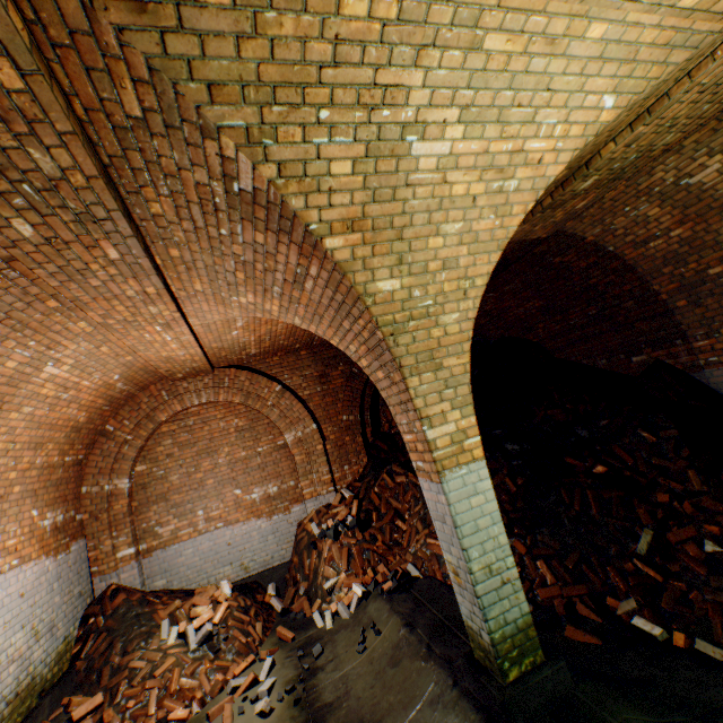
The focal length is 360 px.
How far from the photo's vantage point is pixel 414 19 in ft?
5.96

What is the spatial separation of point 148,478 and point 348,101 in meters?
7.71

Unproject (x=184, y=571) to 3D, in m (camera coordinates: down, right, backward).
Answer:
(4.09, -3.45, -7.06)

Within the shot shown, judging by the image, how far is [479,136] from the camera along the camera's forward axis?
8.09ft

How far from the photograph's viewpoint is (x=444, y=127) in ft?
7.64

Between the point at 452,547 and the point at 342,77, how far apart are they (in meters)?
3.46

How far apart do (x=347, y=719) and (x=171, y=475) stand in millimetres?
5436

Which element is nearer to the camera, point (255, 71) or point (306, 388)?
point (255, 71)

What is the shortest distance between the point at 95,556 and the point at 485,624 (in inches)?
268

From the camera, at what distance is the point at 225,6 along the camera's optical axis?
5.07 ft

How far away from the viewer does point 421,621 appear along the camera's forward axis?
4.32m

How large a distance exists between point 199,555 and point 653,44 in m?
9.22

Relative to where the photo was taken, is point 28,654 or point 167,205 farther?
point 28,654

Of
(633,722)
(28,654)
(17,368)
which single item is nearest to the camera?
(633,722)

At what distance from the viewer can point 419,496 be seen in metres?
6.61

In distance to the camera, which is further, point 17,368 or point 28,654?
point 28,654

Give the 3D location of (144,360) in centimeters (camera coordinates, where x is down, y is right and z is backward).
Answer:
(-1, -353, -587)

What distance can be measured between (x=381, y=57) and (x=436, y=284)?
5.07ft

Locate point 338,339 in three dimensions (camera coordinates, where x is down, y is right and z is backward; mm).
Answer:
(-226, -238, -3715)

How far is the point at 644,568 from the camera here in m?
4.33

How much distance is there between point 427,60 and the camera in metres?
2.00

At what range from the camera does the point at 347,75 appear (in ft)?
6.30

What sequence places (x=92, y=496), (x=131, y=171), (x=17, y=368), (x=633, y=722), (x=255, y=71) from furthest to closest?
(x=92, y=496) → (x=17, y=368) → (x=633, y=722) → (x=131, y=171) → (x=255, y=71)
